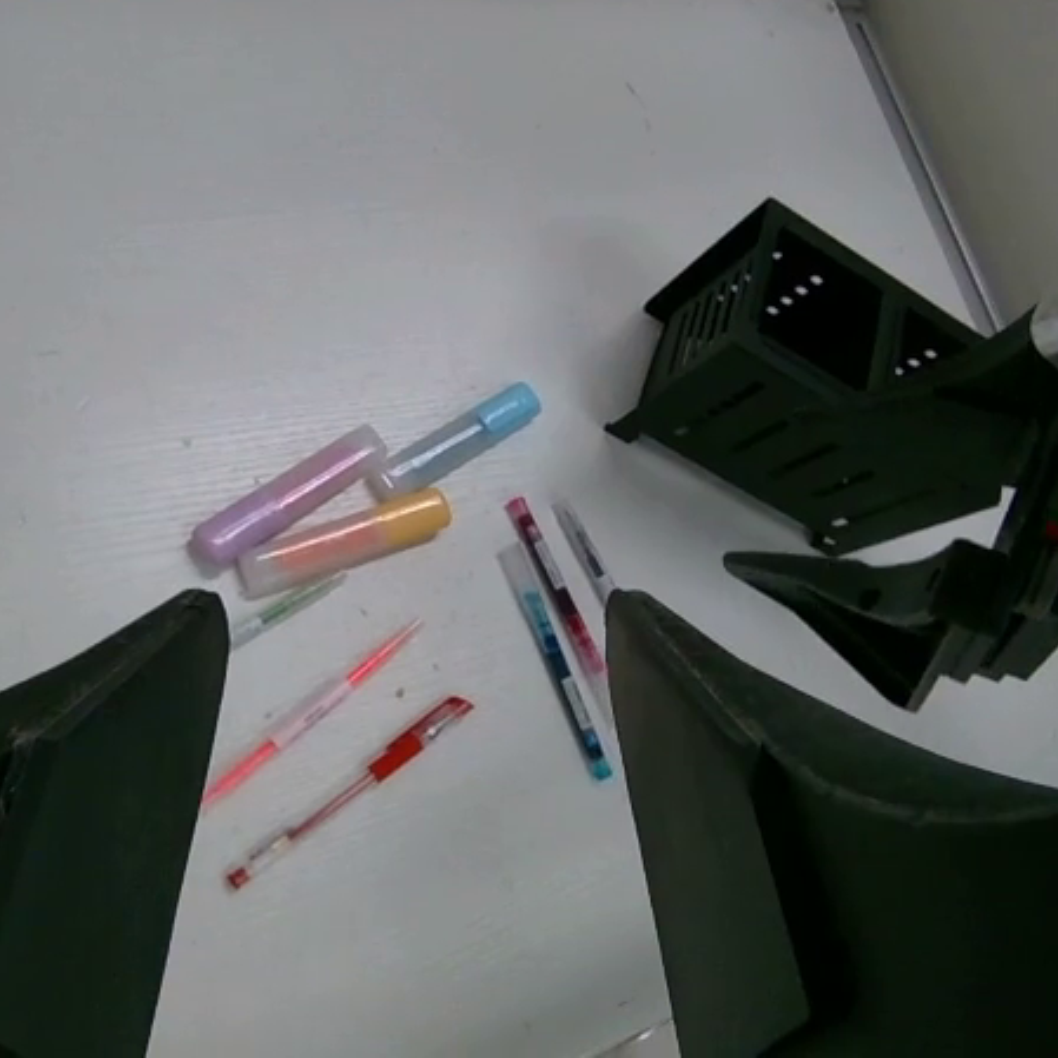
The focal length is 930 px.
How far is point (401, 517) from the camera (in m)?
0.50
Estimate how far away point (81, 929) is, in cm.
9.1
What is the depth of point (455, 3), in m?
0.64
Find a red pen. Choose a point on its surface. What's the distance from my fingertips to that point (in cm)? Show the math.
Where the fingertips would meet: pixel (413, 606), depth ≈ 14.9 cm
Red pen: pixel (451, 710), depth ≈ 48.9 cm
Ahead = object depth - fingertip depth = 48.9 - 14.9 = 34.0 cm
Right of the fingertips ≈ 0.7 cm
Down from the fingertips ≈ 9.2 cm
Total distance = √(ahead² + right² + down²) = √(34.0² + 0.7² + 9.2²) = 35.2 cm
